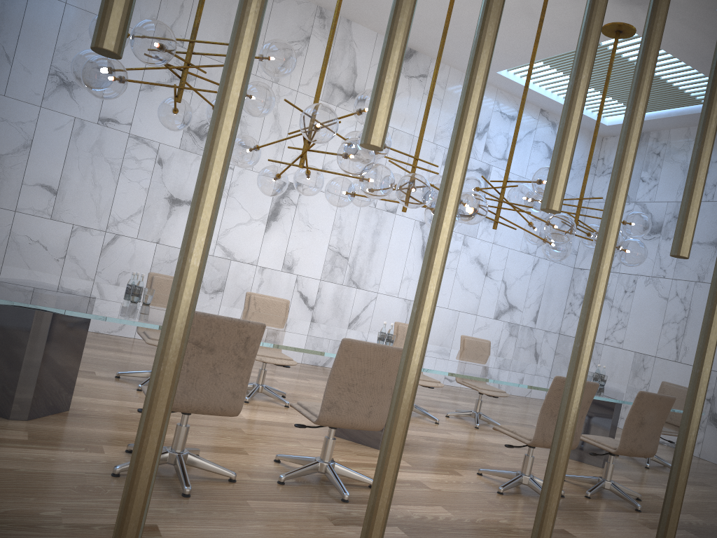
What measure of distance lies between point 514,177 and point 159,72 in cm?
598

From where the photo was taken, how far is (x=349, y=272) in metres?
9.31

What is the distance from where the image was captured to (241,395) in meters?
3.58

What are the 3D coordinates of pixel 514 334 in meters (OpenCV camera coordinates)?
(2.75, 1.16, 10.96)

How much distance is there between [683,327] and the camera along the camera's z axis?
9.43 m

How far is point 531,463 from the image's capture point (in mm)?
5018

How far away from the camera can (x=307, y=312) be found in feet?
29.7

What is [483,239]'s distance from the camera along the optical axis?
10451 mm

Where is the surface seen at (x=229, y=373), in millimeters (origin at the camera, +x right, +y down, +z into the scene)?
(-733, 594, 3521)

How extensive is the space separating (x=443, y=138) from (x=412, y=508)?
275 inches

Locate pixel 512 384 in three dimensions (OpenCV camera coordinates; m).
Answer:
(1.23, 0.92, 4.95)

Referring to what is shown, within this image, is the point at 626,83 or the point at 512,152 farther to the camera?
the point at 626,83

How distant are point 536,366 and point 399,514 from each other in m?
4.11

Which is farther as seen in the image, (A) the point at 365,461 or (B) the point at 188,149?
(B) the point at 188,149

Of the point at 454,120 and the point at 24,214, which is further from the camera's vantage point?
the point at 454,120

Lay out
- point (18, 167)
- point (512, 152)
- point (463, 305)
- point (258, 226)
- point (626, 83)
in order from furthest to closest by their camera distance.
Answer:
point (463, 305) → point (626, 83) → point (258, 226) → point (18, 167) → point (512, 152)

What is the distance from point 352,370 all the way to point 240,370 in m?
0.71

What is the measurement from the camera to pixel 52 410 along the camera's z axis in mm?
4207

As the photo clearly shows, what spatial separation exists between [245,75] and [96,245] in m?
7.77

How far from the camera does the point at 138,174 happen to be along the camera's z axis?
25.5 feet

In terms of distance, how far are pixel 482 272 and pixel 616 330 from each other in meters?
2.45

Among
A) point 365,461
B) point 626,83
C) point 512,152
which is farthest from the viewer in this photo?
point 626,83

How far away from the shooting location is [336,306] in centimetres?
926
